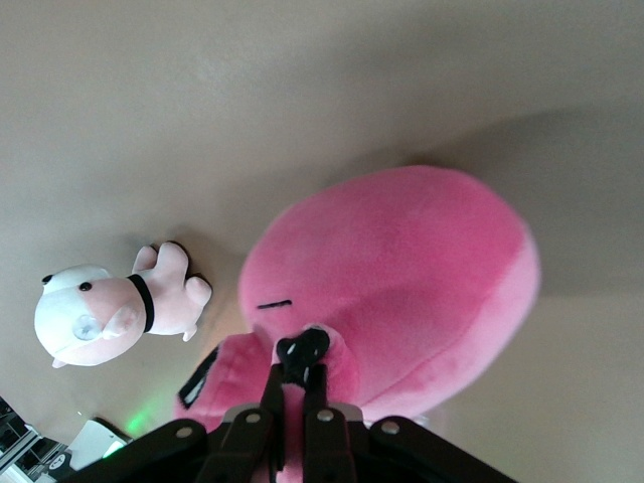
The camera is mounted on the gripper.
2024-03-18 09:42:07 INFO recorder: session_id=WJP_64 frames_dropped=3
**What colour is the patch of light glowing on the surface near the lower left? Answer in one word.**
Green

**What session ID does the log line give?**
The session ID in the log line is WJP_64.

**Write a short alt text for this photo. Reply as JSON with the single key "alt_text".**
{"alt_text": "A large pink plush toy by a black gripper, with a smaller pale plush on the left"}

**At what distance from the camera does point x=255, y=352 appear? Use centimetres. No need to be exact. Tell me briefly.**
Close to 18 cm.

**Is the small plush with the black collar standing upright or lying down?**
Lying down

